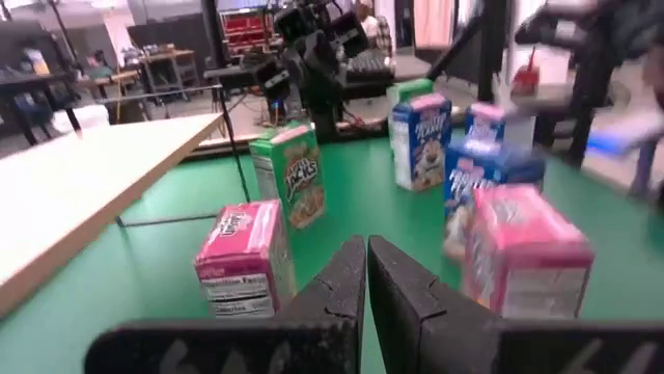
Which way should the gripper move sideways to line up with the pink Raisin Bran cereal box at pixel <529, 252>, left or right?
Right.

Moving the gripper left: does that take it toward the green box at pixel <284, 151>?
Yes.

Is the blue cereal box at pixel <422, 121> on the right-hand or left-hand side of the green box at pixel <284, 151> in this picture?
Right.

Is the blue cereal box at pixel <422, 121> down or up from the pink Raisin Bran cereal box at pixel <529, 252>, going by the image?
Up.

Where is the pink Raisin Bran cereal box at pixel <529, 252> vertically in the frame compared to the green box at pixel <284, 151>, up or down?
Down.

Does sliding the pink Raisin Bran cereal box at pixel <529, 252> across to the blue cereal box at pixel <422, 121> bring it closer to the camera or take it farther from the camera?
Farther.

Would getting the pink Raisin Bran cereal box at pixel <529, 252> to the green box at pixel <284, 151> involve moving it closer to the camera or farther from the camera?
Farther.

